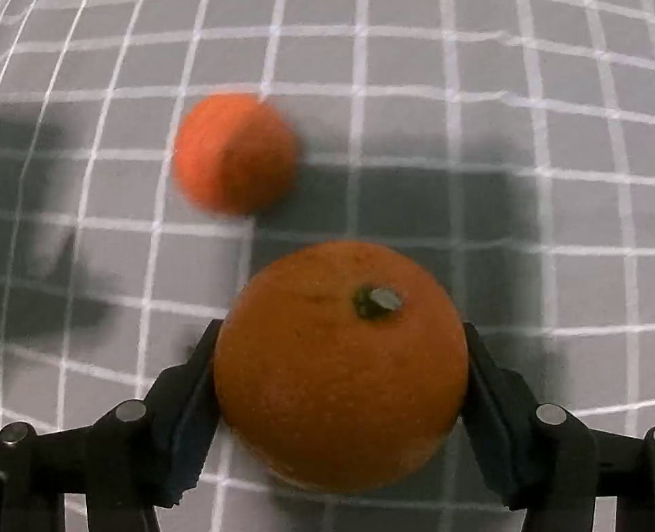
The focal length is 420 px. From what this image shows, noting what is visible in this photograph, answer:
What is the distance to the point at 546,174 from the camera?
0.503ft

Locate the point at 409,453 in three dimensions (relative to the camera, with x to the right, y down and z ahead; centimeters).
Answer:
(1.6, 3.9, 7.9)

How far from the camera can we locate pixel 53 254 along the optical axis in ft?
0.544

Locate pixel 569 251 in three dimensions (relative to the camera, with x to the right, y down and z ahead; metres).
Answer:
(0.096, -0.004, 0.147)

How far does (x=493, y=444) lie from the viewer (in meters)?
0.073

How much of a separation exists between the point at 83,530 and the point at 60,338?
0.297 ft

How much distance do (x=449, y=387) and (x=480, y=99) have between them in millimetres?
129

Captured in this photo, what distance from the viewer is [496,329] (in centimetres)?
14.5

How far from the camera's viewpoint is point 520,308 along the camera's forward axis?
146mm

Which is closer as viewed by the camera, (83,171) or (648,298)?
(648,298)

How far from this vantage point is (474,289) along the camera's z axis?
0.490 feet

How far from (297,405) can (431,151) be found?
0.396ft

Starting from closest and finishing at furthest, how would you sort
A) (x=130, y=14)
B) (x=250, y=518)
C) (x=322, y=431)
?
(x=322, y=431)
(x=250, y=518)
(x=130, y=14)

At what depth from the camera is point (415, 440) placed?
79mm

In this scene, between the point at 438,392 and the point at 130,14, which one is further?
the point at 130,14

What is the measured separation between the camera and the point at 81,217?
0.168 meters

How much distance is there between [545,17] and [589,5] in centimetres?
3.1

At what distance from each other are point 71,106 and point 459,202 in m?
0.191

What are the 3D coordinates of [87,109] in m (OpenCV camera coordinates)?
(-0.121, -0.074, 0.175)

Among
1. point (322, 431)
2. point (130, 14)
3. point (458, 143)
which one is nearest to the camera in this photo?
point (322, 431)

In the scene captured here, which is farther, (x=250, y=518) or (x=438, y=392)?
(x=250, y=518)

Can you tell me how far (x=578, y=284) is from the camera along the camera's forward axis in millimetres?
145

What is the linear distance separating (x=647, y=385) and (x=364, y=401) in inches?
5.45
